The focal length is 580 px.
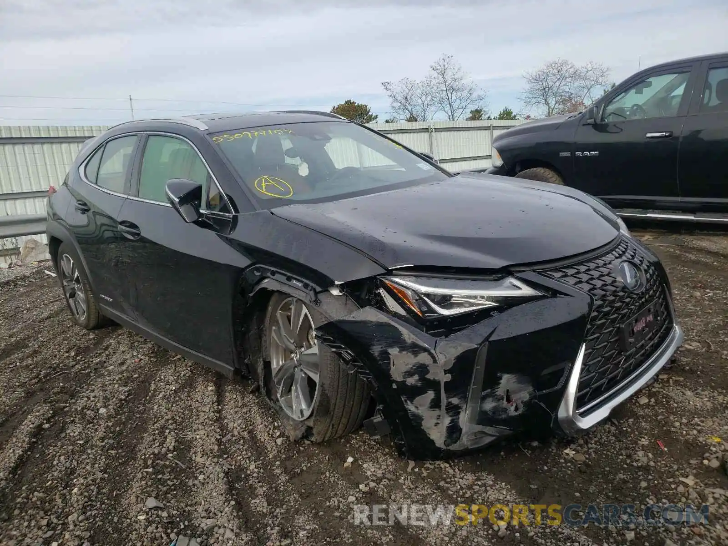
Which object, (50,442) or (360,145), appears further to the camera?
(360,145)

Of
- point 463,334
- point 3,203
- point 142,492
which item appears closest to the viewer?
point 463,334

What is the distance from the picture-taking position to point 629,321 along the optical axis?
244 centimetres

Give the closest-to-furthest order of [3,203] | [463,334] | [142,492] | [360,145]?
[463,334], [142,492], [360,145], [3,203]

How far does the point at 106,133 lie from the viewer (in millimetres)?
4641

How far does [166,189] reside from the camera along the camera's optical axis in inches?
126

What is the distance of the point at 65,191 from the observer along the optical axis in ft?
15.6

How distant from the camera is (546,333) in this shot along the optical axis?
2.17m

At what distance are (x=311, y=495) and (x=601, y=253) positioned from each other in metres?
1.64

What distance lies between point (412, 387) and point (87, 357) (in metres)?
3.24

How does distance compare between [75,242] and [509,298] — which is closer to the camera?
[509,298]

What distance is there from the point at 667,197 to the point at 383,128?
9.96m

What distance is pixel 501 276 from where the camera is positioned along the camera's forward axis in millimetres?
2242

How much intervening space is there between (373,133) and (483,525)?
2.96m

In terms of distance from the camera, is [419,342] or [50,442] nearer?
[419,342]

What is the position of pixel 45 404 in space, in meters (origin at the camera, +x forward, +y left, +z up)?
(3.67, 2.02, -0.83)

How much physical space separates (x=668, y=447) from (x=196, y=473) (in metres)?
2.14

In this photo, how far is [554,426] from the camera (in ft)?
7.44

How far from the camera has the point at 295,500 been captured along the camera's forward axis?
8.00 feet

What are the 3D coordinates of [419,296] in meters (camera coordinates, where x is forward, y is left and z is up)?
(2.20, -0.21, -0.09)

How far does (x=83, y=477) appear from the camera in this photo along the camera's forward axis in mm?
2785

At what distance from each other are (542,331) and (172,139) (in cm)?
264

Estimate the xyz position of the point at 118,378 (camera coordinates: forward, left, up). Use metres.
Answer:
(3.96, 1.69, -0.73)
